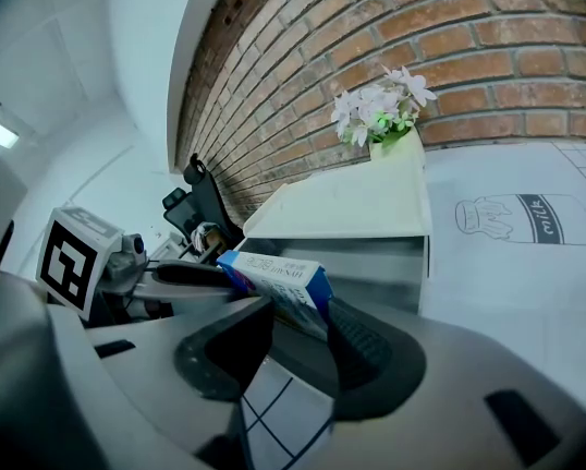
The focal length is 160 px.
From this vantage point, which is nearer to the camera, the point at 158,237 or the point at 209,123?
the point at 209,123

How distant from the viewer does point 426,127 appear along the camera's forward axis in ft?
0.827

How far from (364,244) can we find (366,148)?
325mm

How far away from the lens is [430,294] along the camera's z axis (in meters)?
0.125

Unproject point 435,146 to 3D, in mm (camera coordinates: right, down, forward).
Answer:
(322, -192, 268)

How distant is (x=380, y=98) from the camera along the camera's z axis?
19.4cm

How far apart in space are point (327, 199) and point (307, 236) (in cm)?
6.2

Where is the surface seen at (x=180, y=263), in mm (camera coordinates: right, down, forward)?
(-141, 38, 184)

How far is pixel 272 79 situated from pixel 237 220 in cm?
150.6

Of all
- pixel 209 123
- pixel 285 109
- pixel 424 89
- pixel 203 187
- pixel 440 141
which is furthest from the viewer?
pixel 203 187

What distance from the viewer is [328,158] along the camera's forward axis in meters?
0.490

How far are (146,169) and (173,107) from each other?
1896 millimetres

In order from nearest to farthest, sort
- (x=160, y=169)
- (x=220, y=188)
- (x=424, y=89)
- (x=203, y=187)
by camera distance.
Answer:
(x=424, y=89)
(x=203, y=187)
(x=220, y=188)
(x=160, y=169)

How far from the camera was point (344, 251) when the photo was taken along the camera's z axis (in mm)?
215

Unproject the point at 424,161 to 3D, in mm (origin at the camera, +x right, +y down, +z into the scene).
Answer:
(269, -144, 261)

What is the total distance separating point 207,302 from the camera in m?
0.137

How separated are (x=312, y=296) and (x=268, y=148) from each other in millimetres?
671

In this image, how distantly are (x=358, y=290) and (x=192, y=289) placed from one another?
0.166m

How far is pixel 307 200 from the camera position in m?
0.232

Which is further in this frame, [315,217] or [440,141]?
[440,141]

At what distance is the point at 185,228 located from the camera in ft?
6.571

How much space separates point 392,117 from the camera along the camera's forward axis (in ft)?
0.594
